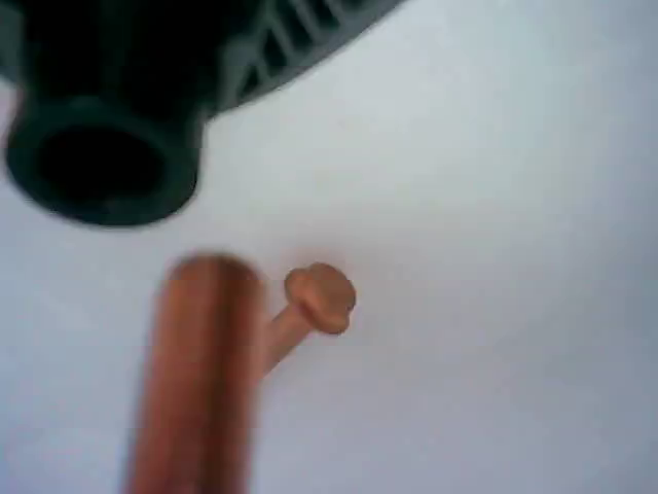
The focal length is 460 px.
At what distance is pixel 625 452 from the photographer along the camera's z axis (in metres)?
0.19

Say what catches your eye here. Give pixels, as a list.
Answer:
- blurred copper shaft [200,382]

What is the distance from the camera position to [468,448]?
0.642ft

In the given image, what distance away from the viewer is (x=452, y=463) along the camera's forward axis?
0.634ft

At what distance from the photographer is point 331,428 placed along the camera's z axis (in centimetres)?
20.3

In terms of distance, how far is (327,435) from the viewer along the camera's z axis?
0.20 m

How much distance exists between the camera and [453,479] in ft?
0.62

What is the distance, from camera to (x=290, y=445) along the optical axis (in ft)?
0.66
